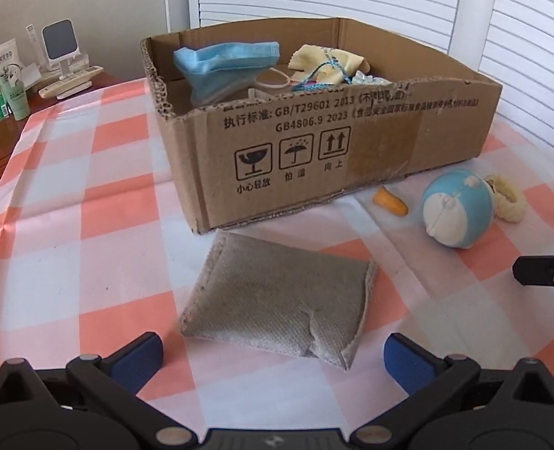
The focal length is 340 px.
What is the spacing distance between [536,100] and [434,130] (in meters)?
0.302

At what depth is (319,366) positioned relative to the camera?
0.141m

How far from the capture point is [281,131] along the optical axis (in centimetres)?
16.7

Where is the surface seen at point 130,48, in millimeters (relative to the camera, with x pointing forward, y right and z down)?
(812, -411, -512)

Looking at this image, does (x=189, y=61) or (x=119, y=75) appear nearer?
(x=189, y=61)

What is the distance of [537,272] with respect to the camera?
0.156 meters

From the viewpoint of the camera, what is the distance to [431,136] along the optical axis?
21.7cm

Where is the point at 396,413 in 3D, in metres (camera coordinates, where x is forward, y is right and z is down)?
(0.063, 0.027, 0.041)

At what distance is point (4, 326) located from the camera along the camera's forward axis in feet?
0.469

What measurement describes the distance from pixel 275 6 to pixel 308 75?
0.448m

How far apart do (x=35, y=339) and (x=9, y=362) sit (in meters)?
0.089

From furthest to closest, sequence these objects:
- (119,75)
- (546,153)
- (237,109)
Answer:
(119,75), (546,153), (237,109)

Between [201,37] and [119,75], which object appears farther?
[119,75]

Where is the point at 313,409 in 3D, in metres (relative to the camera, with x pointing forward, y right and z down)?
(0.127, 0.016, 0.076)

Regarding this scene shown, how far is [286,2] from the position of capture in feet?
2.026

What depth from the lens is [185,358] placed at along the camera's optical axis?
0.143 metres

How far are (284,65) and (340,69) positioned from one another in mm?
118

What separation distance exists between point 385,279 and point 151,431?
5.76 inches

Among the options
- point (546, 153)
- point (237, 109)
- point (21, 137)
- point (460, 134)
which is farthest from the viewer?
point (546, 153)

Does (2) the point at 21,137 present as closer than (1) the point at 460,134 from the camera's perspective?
No

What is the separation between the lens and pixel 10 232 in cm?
19.1

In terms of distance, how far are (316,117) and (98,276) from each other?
0.487 feet

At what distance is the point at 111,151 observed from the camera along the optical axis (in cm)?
26.7
